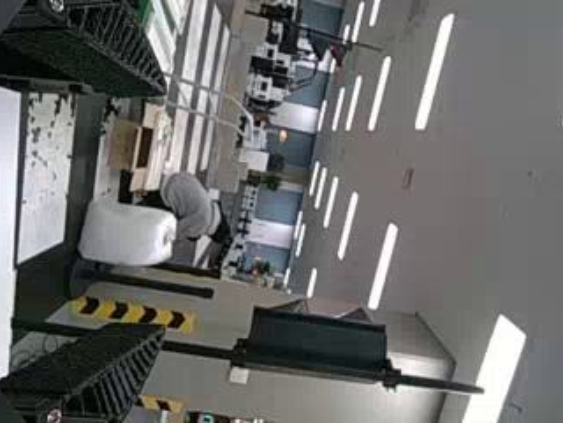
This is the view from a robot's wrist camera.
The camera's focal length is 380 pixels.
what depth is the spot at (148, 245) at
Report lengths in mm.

Depth: 2493 millimetres.

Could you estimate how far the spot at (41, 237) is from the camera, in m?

It's about 2.094 metres away.

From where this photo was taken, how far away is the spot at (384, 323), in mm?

The spot at (384, 323) sits about 3095 millimetres away.

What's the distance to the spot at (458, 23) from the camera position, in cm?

The spot at (458, 23) sits about 391.6 centimetres away.

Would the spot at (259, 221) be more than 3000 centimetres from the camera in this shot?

no

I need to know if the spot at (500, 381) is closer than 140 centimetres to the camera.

no

